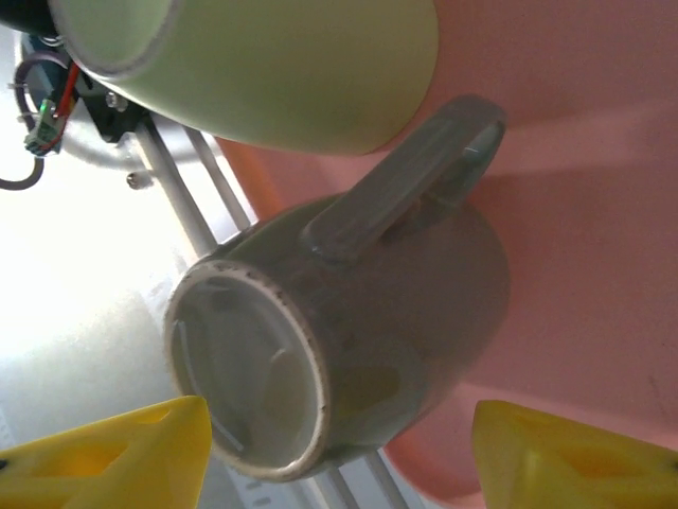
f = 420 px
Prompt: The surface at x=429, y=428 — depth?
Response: 18.4 cm

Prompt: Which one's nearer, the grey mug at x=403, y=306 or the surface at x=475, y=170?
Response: the grey mug at x=403, y=306

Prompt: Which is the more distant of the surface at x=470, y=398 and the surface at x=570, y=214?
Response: the surface at x=470, y=398

